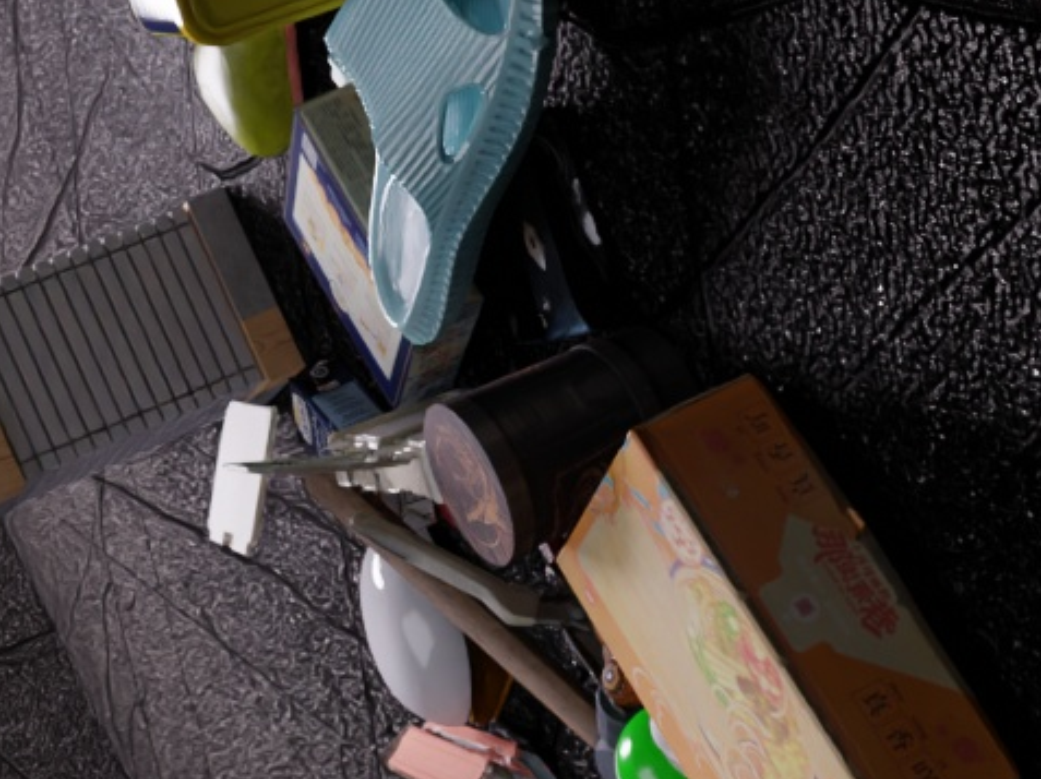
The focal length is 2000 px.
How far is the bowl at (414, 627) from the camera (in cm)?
134.1
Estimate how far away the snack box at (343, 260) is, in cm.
112.5
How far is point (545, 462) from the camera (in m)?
0.902
